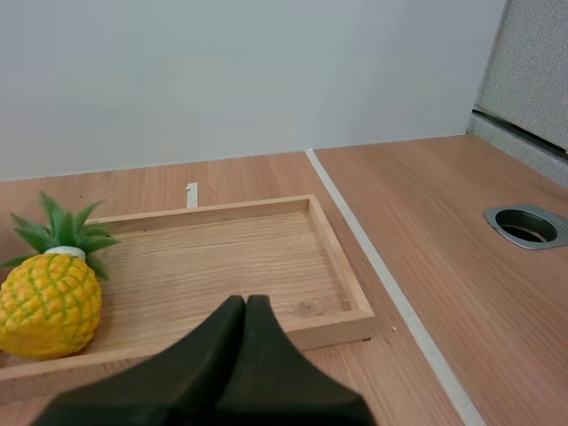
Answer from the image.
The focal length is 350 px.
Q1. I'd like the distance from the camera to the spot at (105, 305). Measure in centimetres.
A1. 25.9 cm.

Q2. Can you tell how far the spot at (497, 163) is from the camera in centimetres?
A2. 45.4 cm.

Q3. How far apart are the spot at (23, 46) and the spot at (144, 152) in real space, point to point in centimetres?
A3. 15.9 cm.

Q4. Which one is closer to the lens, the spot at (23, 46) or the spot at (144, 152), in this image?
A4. The spot at (23, 46).

